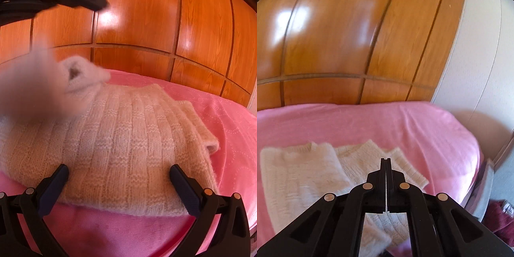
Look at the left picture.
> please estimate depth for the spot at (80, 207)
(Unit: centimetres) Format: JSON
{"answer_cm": 9.0}
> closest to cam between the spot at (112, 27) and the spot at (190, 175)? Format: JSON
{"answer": "spot at (190, 175)"}
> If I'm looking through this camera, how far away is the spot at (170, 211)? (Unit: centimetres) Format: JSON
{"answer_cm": 8.9}
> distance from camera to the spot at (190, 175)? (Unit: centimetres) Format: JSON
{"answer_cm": 10.8}
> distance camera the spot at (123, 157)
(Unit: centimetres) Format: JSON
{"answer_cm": 11.5}
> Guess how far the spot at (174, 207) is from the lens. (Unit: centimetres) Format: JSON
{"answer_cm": 8.9}
